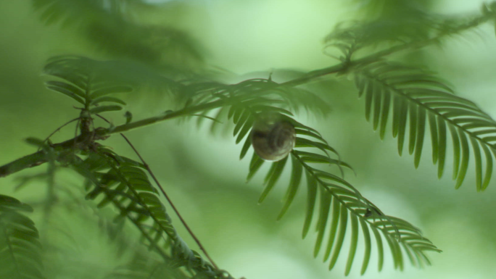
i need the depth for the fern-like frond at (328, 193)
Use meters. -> roughly 0.156 metres
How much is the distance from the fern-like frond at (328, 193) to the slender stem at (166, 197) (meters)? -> roughly 0.044 metres
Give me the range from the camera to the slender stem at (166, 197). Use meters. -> roughly 0.153 metres
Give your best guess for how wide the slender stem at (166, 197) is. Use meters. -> roughly 0.001 metres
